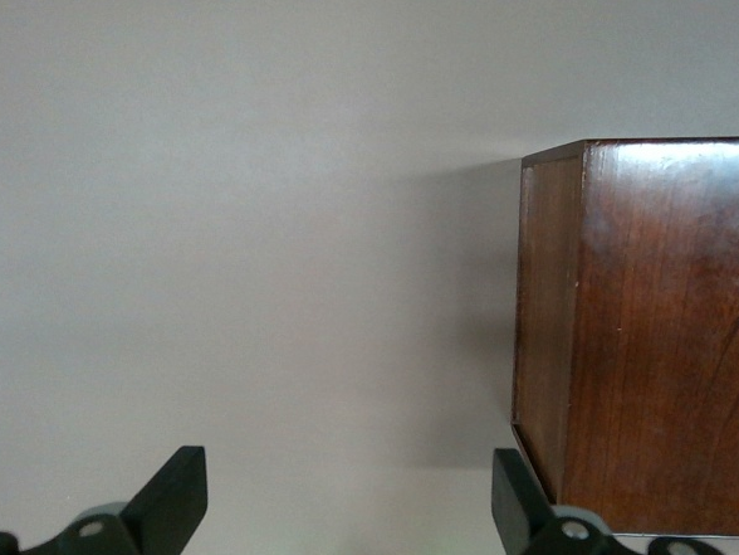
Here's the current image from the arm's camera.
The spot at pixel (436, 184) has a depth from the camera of 23.3 in.
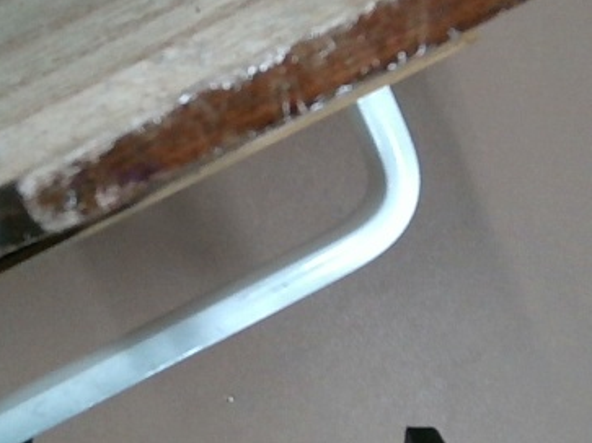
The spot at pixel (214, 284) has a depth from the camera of 10.6 in.
